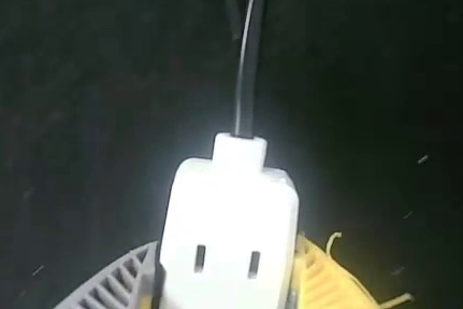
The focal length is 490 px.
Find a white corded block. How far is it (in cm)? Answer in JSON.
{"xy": [232, 212], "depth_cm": 11.9}
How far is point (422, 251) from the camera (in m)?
0.174
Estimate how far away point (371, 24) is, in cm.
16.7
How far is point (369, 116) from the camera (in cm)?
17.1
